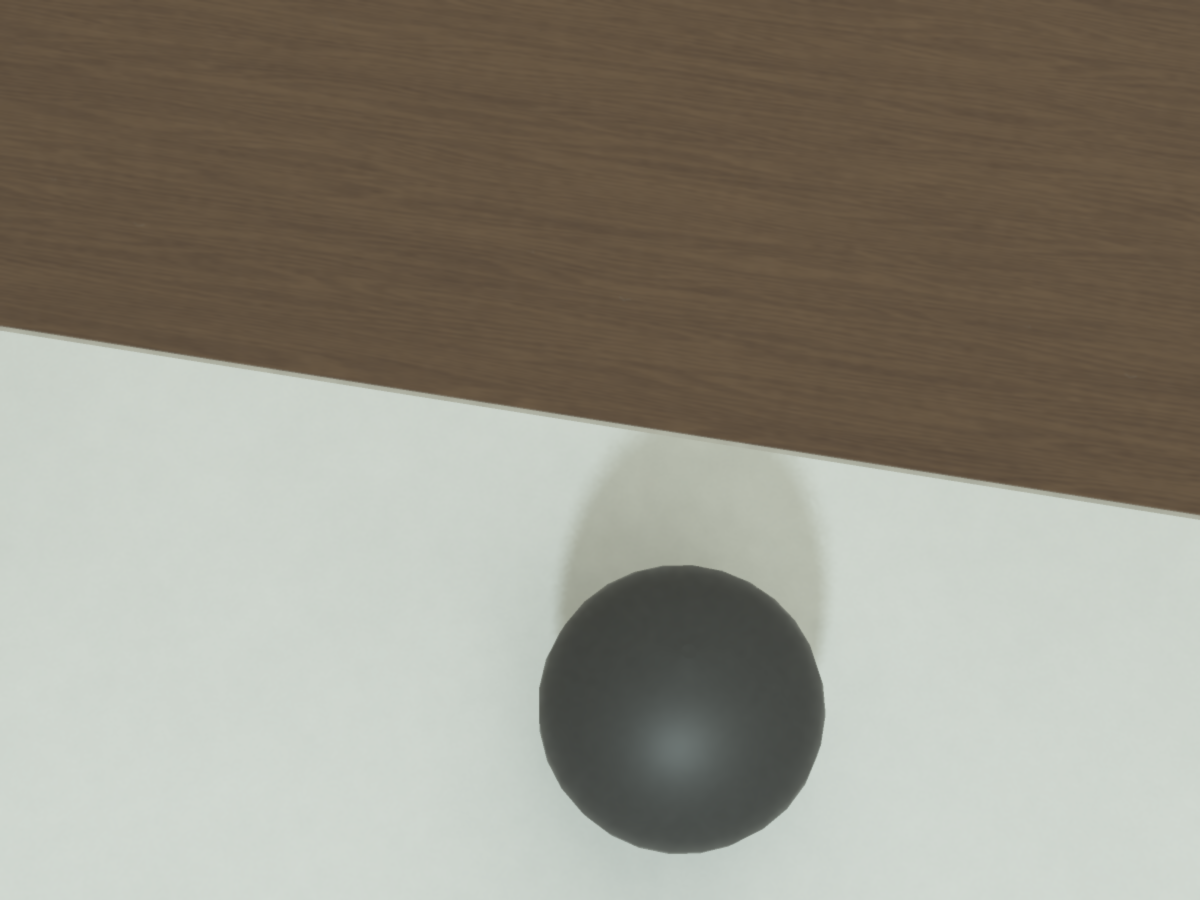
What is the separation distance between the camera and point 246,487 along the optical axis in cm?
29.6

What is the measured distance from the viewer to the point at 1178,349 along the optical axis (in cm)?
112.9

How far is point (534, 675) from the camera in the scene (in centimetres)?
28.1

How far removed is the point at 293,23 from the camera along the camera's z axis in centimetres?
124.7

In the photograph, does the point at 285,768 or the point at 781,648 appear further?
the point at 285,768

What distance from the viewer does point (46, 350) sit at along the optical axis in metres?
0.308

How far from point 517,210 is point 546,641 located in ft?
2.984

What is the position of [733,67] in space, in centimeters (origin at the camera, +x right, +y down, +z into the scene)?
(8.9, -25.5, 123.4)

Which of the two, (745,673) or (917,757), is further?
(917,757)

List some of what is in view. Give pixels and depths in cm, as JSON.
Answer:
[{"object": "ball", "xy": [681, 709], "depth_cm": 23.7}]

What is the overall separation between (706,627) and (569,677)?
0.020 meters

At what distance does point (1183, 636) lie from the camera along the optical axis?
285mm

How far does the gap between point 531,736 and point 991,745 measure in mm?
69

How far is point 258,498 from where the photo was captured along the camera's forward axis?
295mm

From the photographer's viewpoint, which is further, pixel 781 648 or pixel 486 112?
pixel 486 112

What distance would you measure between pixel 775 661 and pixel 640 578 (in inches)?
0.88

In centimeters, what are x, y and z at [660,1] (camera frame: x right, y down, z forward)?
(4.1, -30.6, 126.1)

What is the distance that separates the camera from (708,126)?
1.209m
